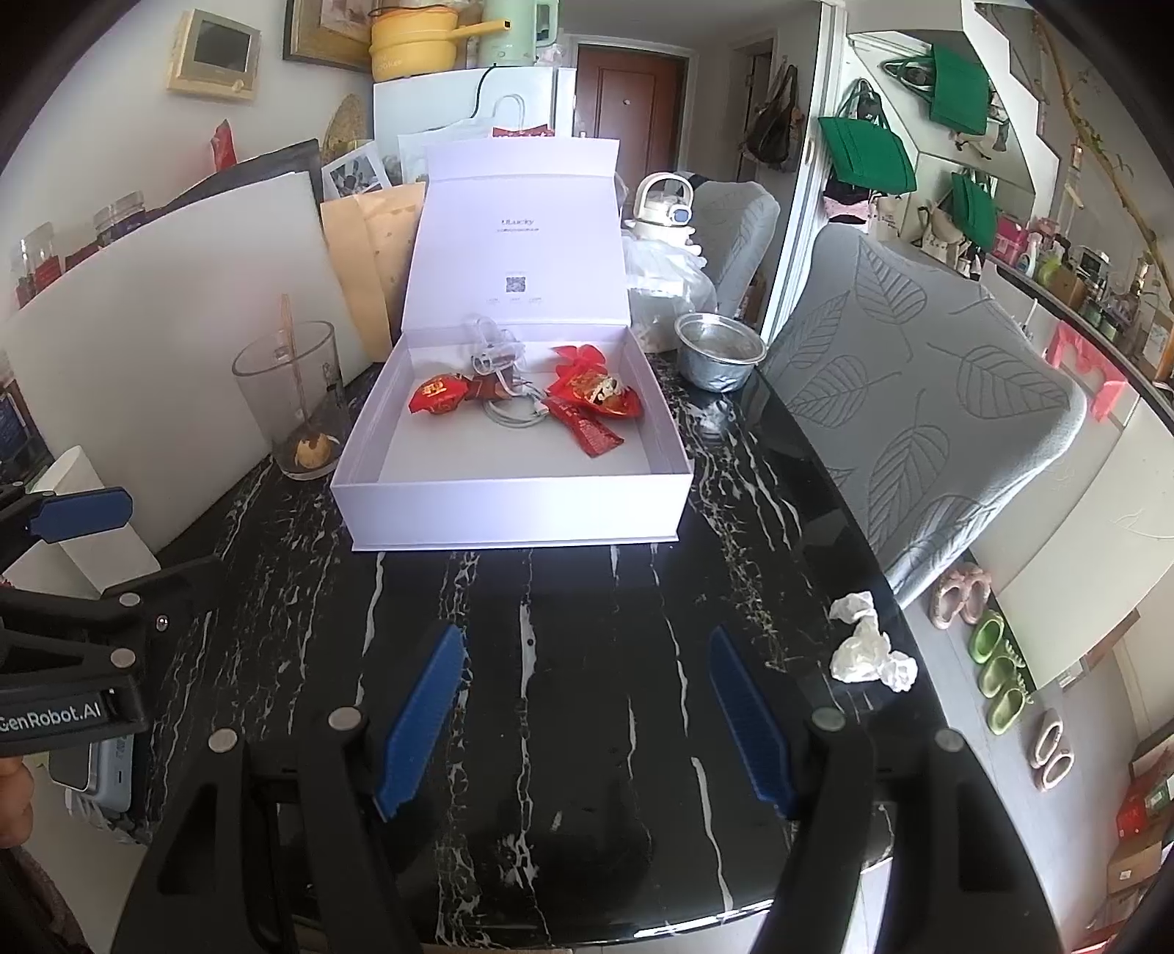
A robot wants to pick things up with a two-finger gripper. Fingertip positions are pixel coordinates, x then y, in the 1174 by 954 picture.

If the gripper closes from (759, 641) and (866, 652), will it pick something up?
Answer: No

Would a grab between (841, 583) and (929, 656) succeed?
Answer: No

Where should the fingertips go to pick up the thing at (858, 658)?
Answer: [[820, 613], [912, 696]]

